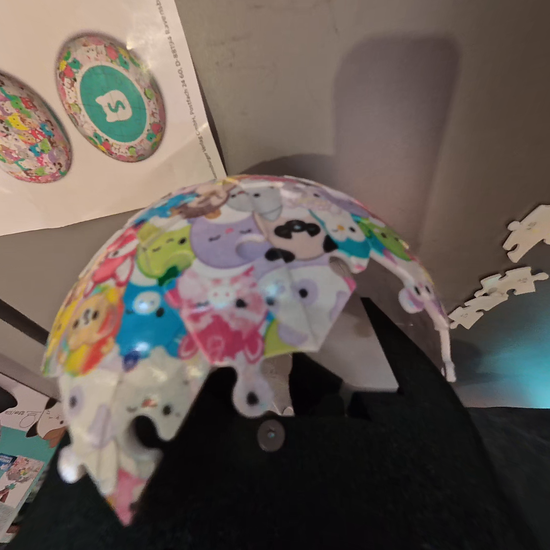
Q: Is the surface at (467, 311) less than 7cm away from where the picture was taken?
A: No
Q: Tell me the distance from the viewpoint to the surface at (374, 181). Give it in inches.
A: Around 4.9in
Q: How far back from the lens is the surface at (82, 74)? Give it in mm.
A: Around 98mm
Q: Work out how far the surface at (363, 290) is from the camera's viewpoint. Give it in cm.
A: Around 10.0cm
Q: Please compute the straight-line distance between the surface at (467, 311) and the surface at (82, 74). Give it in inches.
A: Around 10.7in
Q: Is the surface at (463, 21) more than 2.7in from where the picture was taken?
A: Yes
